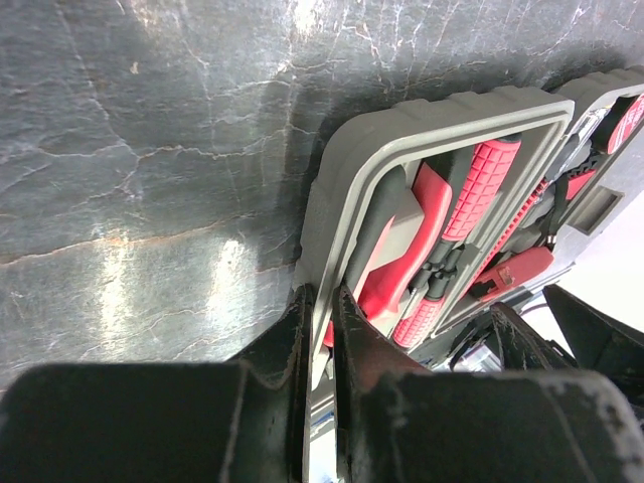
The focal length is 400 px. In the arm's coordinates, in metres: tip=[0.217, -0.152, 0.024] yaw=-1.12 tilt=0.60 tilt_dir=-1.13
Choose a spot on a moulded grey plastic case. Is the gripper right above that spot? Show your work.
Moulded grey plastic case: pixel (413, 131)
Going straight down, the gripper lands at: (293, 258)
Offset right in the picture ≈ 0.028 m
Offset up in the picture ≈ 0.063 m
Picture right, in the arm's axes = (cos(yaw), sin(yaw)) = (cos(-1.12), sin(-1.12)) = (0.436, -0.900)
Picture up, in the arm's axes = (-sin(yaw), cos(yaw)) = (0.900, 0.436)
Move = offset right × picture right + offset up × picture up = 0.028 × (0.436, -0.900) + 0.063 × (0.900, 0.436) = (0.069, 0.002) m
Target = tip + move = (0.217, -0.152) + (0.069, 0.002) = (0.286, -0.150) m
Length of the move = √(0.069² + 0.002²) = 0.069 m
Lined up (within 0.02 m)? 0.069 ≥ 0.02, so no
